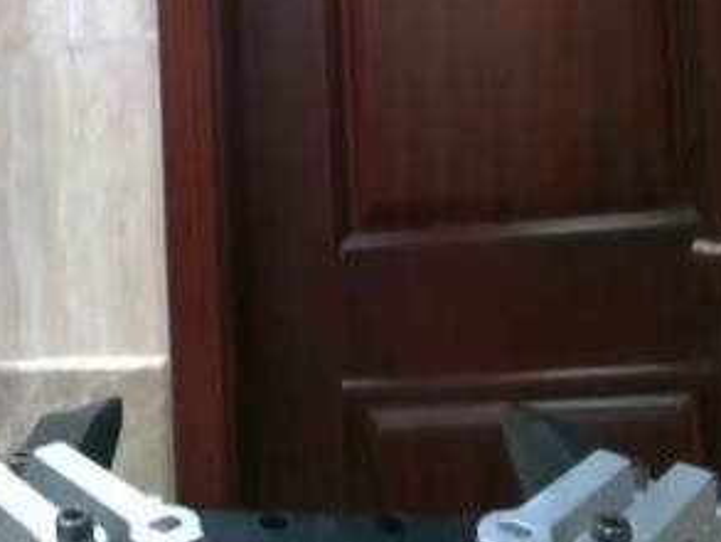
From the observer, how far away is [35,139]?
896 millimetres

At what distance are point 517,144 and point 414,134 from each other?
122 millimetres

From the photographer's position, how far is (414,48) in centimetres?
98.0

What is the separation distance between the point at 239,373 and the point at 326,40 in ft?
1.057

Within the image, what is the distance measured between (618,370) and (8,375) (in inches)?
27.50

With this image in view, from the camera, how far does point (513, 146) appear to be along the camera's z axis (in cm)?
97.5

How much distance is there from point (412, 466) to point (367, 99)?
0.333 meters

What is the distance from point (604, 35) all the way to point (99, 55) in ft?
1.942

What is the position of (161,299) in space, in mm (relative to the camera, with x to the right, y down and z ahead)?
(-226, 23, 890)

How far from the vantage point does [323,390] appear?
0.991 m

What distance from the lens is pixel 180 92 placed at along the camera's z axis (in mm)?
885

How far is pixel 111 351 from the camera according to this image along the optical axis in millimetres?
891

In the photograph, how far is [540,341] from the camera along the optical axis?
97.6cm

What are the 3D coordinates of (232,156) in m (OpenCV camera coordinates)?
(-0.153, -0.102, 0.932)

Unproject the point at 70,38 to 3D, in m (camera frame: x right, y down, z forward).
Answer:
(-0.341, -0.203, 0.893)

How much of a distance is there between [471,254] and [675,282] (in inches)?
8.98

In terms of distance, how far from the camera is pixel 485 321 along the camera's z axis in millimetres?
980

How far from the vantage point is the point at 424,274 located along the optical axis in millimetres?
983
